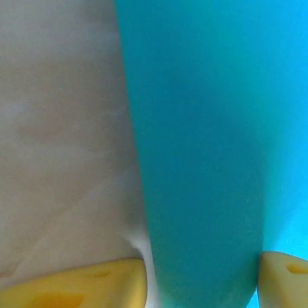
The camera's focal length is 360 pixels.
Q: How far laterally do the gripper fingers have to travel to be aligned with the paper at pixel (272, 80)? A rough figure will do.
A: 18 mm to the right.
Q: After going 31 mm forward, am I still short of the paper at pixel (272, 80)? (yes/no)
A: No.
